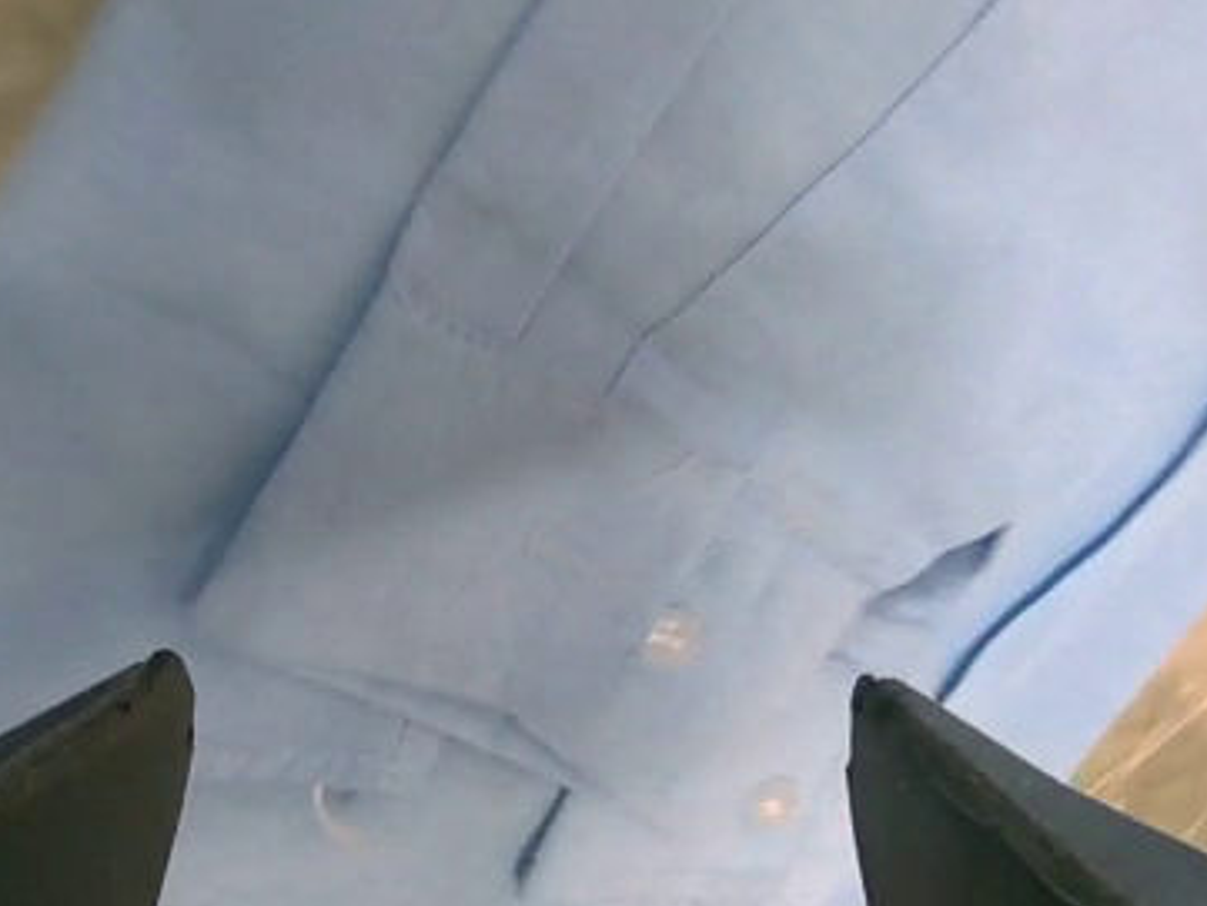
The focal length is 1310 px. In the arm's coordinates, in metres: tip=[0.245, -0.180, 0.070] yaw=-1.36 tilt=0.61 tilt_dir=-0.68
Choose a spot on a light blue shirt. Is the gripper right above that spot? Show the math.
Light blue shirt: pixel (656, 232)
Spot straight below the gripper: (341, 488)
Error right in the image ≈ 0.052 m
Error up in the image ≈ 0.032 m
Image right, in the arm's axes = (cos(yaw), sin(yaw)) = (cos(-1.36), sin(-1.36)) = (0.209, -0.978)
Image up, in the arm's axes = (-sin(yaw), cos(yaw)) = (0.978, 0.209)
Move = error right × image right + error up × image up = 0.052 × (0.209, -0.978) + 0.032 × (0.978, 0.209) = (0.042, -0.044) m
Target = tip + move = (0.245, -0.180) + (0.042, -0.044) = (0.287, -0.224) m
Length of the move = √(0.042² + (-0.044)²) = 0.061 m
Lined up (within 0.02 m)? 0.061 ≥ 0.02, so no
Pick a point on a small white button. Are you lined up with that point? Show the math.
Small white button: pixel (673, 646)
Spot straight below the gripper: (341, 488)
Error right in the image ≈ 0.060 m
Error up in the image ≈ -0.048 m
Image right, in the arm's axes = (cos(yaw), sin(yaw)) = (cos(-1.36), sin(-1.36)) = (0.209, -0.978)
Image up, in the arm's axes = (-sin(yaw), cos(yaw)) = (0.978, 0.209)
Move = error right × image right + error up × image up = 0.060 × (0.209, -0.978) + (-0.048) × (0.978, 0.209) = (-0.034, -0.069) m
Target = tip + move = (0.245, -0.180) + (-0.034, -0.069) = (0.211, -0.249) m
Length of the move = √((-0.034)² + (-0.069)²) = 0.077 m
Lined up (within 0.02 m)? 0.077 ≥ 0.02, so no
